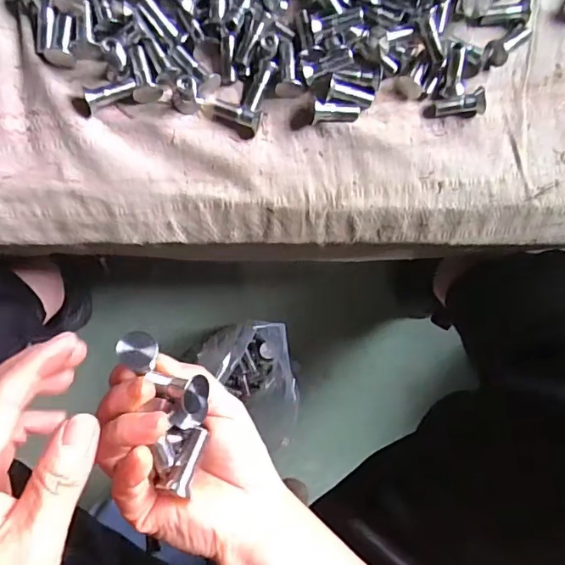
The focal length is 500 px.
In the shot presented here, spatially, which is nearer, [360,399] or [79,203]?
[79,203]

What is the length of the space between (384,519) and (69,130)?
0.334m

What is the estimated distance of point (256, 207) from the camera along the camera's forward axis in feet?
1.152

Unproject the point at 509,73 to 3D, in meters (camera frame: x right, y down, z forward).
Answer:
(0.172, -0.158, 0.379)

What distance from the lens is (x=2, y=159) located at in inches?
13.23

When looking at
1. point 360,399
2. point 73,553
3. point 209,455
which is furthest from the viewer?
point 360,399

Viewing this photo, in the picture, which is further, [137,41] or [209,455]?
[137,41]

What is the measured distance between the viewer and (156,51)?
339 millimetres

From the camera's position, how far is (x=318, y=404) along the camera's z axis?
656 mm

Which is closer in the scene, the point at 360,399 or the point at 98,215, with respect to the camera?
the point at 98,215

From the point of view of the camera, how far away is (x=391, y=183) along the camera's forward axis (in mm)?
361

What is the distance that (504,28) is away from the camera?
0.381 meters

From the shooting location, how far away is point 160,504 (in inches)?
10.01

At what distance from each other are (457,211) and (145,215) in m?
0.228

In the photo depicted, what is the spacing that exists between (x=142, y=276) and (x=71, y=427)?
1.643ft

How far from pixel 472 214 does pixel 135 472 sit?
0.295 meters

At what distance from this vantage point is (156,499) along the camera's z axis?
25.5cm

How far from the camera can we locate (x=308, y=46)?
34.7 cm

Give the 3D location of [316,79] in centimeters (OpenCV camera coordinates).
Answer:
(2.4, -14.2, 35.0)

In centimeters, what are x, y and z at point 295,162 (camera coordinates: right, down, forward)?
(0.9, -8.5, 35.4)

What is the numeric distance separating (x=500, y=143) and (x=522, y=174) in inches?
1.11

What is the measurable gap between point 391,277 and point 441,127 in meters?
0.315

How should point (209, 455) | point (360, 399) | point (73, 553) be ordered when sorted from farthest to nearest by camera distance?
point (360, 399), point (73, 553), point (209, 455)
